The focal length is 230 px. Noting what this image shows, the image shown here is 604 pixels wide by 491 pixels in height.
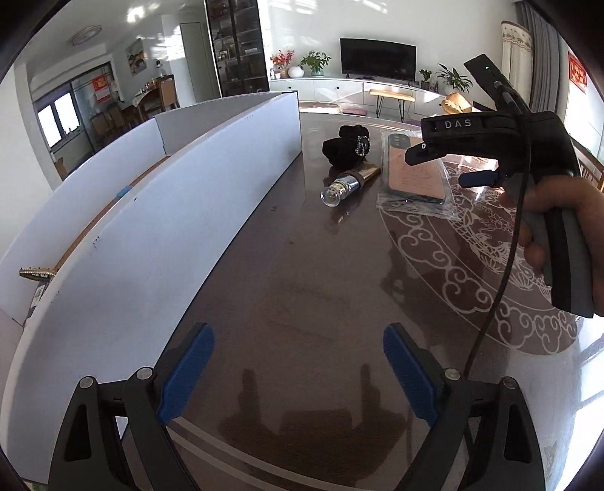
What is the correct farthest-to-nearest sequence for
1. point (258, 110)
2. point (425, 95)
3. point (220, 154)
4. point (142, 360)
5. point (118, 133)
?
point (118, 133), point (425, 95), point (258, 110), point (220, 154), point (142, 360)

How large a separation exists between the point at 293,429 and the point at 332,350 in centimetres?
5.8

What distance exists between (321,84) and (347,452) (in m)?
3.07

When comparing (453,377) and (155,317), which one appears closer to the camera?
(453,377)

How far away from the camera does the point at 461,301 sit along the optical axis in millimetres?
154

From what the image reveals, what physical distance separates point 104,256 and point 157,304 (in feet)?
0.19

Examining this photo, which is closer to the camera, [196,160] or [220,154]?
[196,160]

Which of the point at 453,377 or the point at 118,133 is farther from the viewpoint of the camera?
the point at 118,133

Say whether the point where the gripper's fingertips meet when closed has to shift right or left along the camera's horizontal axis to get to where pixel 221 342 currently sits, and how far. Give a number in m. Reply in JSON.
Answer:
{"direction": "left", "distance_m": 0.052}

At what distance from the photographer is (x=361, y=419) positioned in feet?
0.37

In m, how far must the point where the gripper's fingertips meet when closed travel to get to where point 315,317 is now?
0.03

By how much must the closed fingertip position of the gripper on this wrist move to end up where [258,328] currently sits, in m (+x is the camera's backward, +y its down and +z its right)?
(-0.029, 0.012, -0.026)

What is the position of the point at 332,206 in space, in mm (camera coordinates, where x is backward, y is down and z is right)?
(-222, -54, 36)

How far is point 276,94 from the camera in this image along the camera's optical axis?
26.4 centimetres

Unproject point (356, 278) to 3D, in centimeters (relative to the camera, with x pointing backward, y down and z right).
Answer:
(-18.0, 1.3, 4.8)

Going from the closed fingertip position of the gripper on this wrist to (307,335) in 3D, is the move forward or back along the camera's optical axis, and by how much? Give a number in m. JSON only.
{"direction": "forward", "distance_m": 0.023}

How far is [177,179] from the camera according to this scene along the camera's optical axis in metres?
0.13

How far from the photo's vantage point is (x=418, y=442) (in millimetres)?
95

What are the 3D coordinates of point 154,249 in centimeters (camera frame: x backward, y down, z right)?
(-12.9, -0.8, -9.0)

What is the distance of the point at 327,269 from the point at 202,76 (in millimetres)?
4868

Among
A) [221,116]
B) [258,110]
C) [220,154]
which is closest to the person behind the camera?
[220,154]

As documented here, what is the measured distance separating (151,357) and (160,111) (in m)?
4.47

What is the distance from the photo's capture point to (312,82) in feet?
7.22

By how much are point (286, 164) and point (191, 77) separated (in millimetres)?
4798

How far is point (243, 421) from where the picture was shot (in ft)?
0.38

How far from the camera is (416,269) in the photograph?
0.18m

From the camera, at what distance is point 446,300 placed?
157mm
